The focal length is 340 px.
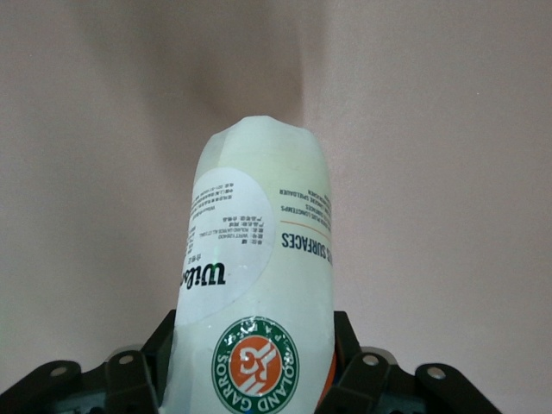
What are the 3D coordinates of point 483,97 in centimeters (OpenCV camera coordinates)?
(14.0, -7.8, 22.7)

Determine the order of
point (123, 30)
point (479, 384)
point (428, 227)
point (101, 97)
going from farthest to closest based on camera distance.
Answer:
point (479, 384) > point (428, 227) > point (101, 97) > point (123, 30)

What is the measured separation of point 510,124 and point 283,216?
0.674 ft

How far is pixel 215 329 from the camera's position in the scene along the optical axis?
115 mm

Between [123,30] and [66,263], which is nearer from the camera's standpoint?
[123,30]

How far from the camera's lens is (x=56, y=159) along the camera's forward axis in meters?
0.253

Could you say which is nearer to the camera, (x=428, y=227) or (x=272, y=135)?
(x=272, y=135)

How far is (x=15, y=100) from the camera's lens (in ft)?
0.748

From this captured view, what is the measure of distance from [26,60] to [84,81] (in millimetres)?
35

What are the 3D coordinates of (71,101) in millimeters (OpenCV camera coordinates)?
(-143, -75, 228)

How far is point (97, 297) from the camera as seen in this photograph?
1.116ft

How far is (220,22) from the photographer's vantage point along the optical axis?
20.2cm

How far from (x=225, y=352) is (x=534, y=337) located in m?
0.420

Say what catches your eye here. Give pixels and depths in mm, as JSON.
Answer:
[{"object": "can", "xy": [254, 285], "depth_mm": 119}]

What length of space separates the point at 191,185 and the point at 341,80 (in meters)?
0.137

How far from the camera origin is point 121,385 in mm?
95

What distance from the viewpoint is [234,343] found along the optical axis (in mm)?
112

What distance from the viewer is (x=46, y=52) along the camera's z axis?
211 millimetres
